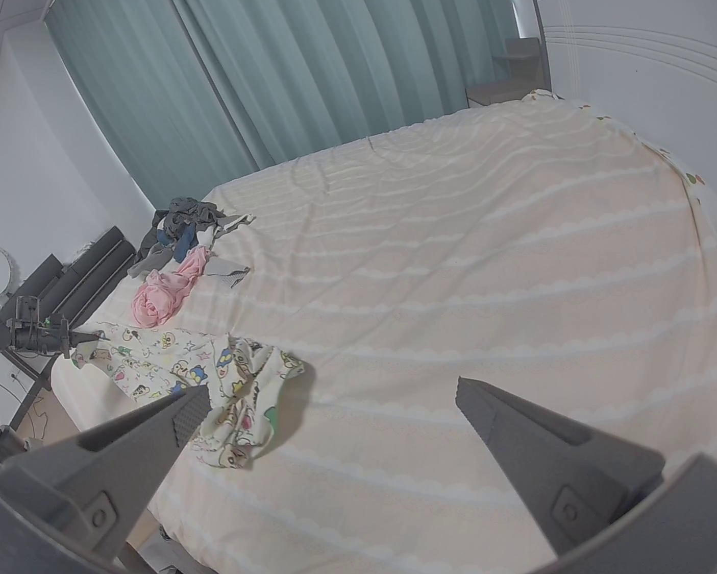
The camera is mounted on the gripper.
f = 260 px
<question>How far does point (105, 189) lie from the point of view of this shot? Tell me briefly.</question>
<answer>Looks like 1.733m.</answer>
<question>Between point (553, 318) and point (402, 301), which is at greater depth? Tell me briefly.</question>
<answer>Point (402, 301) is further.</answer>
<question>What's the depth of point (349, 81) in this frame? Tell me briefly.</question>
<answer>It's roughly 1.179m from the lens.</answer>
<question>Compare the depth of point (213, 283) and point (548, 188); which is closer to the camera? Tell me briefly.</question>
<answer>Point (548, 188).</answer>
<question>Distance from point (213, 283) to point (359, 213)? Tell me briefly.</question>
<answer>Close to 0.441m.</answer>
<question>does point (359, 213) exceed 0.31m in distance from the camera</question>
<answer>Yes</answer>
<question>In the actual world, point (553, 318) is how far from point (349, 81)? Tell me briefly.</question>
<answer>I'd say 1.472m.</answer>
